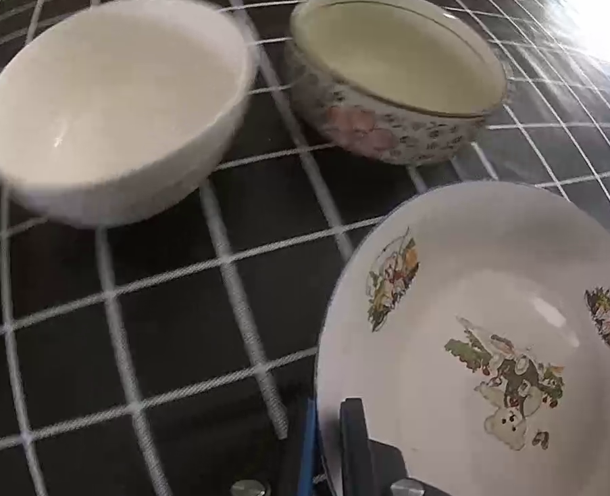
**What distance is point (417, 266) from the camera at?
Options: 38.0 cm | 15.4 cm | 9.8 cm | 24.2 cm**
15.4 cm

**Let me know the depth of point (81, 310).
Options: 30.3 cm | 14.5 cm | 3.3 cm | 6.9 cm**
14.5 cm

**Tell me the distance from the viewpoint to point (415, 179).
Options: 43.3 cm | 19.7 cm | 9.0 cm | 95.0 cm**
19.7 cm

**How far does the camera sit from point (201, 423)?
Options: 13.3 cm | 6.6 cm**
13.3 cm

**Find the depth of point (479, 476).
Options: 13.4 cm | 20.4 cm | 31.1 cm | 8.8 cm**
13.4 cm

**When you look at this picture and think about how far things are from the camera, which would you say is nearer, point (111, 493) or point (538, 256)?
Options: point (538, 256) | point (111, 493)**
point (111, 493)

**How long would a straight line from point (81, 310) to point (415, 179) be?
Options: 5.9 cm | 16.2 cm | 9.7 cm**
16.2 cm

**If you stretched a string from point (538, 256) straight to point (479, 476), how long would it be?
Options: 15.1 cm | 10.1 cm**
10.1 cm

